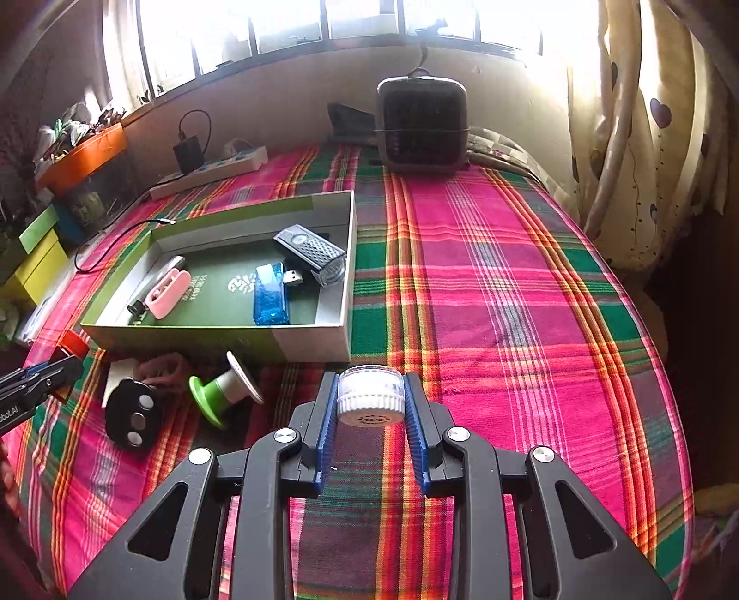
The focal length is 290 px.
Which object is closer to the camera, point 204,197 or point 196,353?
point 196,353

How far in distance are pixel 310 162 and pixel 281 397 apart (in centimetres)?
39.3

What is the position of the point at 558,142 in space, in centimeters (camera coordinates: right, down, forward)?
(39.2, -34.6, 41.1)

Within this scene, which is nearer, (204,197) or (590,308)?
(590,308)

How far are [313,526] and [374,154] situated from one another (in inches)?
18.43

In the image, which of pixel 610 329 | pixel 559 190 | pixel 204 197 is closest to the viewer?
pixel 610 329

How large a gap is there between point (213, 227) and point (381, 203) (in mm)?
178

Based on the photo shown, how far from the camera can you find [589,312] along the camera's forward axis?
0.171 metres

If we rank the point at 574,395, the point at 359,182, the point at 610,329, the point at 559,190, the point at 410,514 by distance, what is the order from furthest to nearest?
the point at 559,190, the point at 359,182, the point at 610,329, the point at 574,395, the point at 410,514

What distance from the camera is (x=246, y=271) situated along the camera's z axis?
22.6 cm

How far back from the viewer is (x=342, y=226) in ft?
0.827

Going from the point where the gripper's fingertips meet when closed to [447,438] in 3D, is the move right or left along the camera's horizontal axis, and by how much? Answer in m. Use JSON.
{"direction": "right", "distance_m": 0.023}

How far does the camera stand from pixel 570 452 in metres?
0.111

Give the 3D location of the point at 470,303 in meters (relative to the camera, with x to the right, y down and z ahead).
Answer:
(0.071, -0.005, 0.188)

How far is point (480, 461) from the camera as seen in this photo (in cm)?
6.5

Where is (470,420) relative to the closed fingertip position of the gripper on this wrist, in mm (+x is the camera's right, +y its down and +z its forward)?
(53, 21, 5)

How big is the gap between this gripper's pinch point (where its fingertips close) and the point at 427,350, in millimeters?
51

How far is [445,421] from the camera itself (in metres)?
0.086

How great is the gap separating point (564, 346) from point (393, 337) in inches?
4.60

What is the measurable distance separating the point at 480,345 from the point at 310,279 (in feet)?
0.421

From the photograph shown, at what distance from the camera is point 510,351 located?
15.9cm

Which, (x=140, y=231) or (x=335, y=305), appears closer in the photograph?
(x=335, y=305)

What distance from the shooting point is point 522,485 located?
0.061m

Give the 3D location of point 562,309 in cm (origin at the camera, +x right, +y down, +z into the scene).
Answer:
(14.5, -0.1, 17.7)

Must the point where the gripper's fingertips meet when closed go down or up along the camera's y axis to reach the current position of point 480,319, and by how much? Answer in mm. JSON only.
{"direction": "up", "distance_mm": 30}

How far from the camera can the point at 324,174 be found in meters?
0.364

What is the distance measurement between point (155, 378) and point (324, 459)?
0.466 feet
